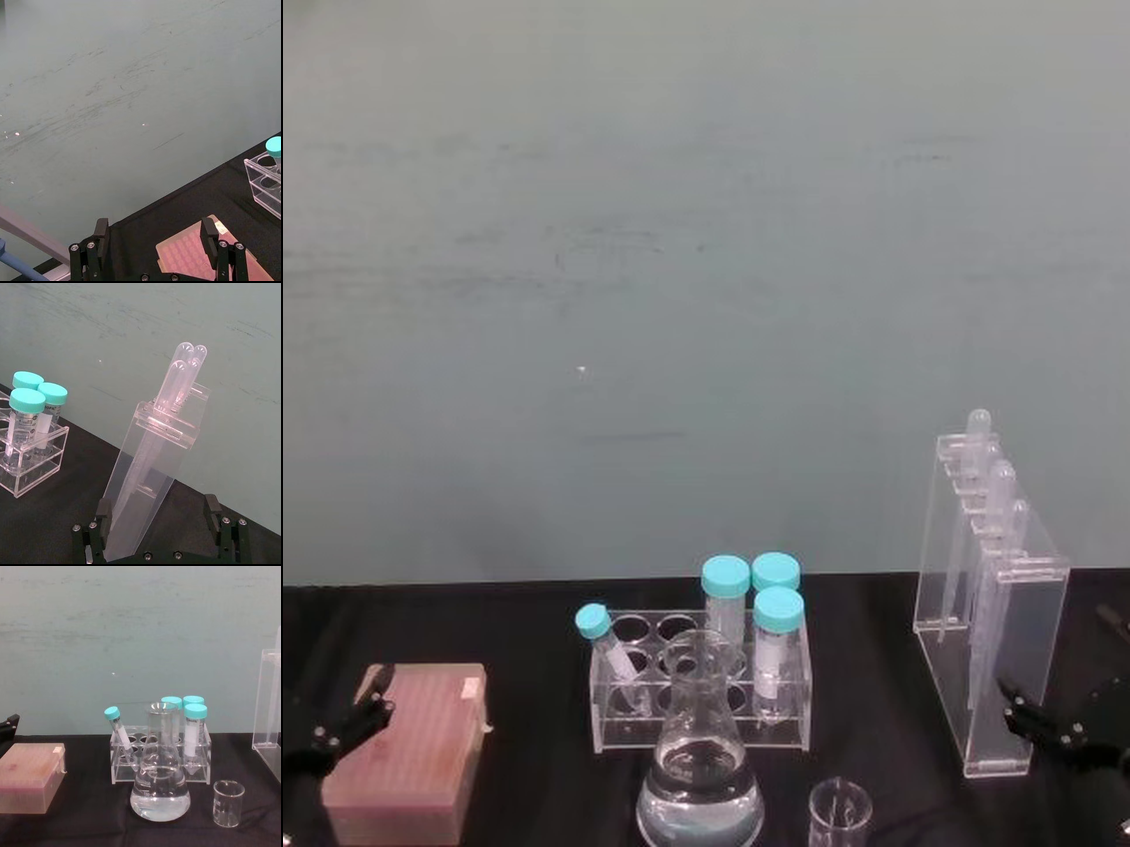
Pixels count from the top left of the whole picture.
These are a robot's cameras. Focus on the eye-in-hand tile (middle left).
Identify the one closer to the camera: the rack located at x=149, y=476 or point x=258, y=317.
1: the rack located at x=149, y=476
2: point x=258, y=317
1
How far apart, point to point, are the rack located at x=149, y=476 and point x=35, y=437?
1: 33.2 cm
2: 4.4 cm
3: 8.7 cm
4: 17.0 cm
4
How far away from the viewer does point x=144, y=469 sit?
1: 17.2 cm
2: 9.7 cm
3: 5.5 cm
1
